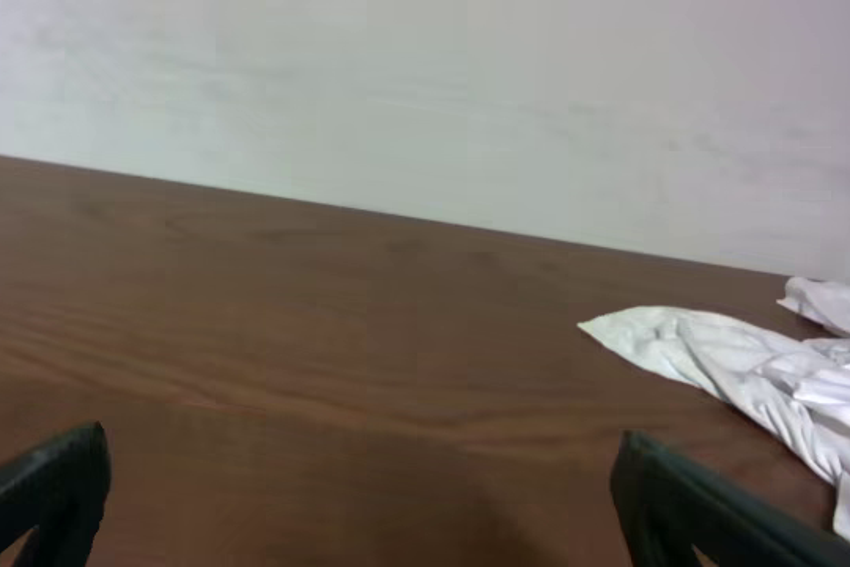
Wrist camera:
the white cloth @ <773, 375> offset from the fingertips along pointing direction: 24.8cm.
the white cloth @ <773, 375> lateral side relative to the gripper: Right.
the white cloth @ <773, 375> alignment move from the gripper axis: Right 30.9cm and down 15.2cm.
